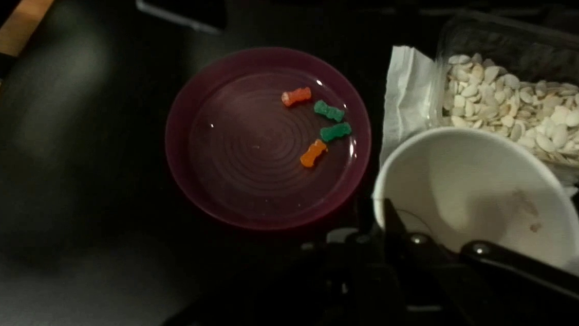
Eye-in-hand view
In this image, is the purple plate seen at (x=240, y=138) narrower than 9.6 centimeters? Format: JSON
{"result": false}

How far does the camera sit from the purple plate seen at (x=240, y=138) in cm? Format: JSON
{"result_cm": 36}

